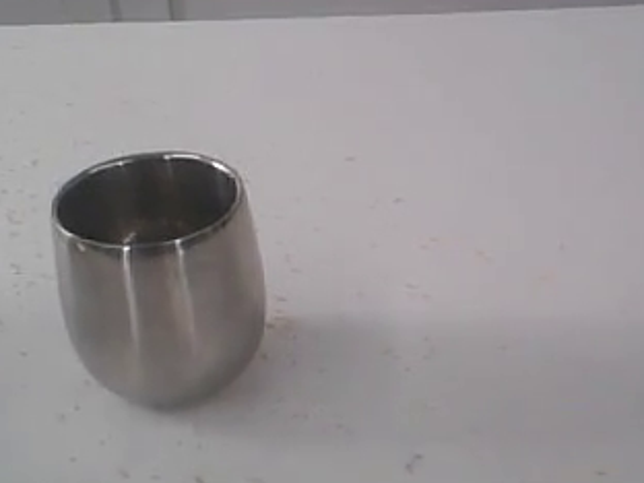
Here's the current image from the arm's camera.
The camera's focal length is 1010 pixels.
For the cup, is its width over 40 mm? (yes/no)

Yes

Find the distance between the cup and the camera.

It's 353 mm away.

